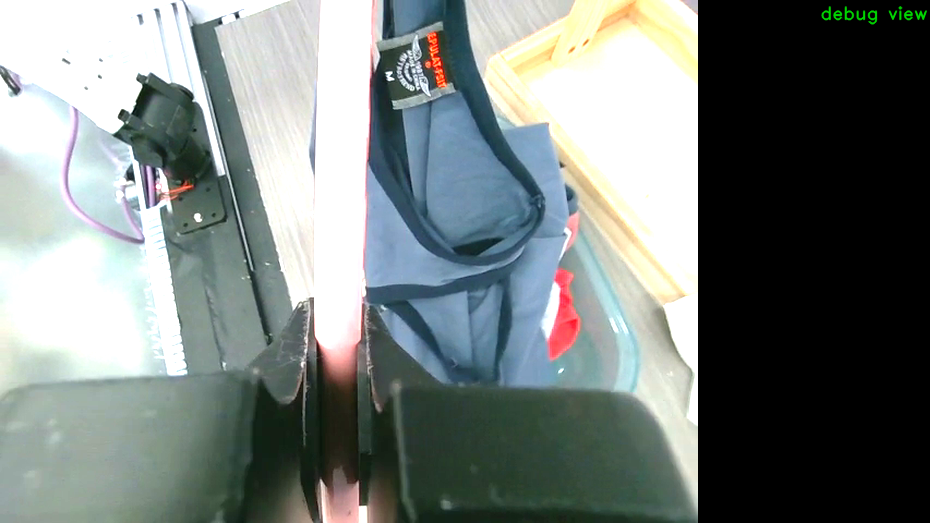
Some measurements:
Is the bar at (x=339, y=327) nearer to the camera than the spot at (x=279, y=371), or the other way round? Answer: spot at (x=279, y=371)
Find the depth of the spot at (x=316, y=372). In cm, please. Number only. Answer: 9.5
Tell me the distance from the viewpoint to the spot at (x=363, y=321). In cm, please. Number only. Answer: 11.9
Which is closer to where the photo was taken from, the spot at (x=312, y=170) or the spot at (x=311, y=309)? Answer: spot at (x=311, y=309)
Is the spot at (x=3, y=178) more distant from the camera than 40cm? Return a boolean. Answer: true
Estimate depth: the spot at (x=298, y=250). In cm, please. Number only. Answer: 54.6
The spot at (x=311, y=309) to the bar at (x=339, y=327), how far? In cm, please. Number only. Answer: 2.8
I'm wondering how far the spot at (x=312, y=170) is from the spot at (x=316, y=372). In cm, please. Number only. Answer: 50.4
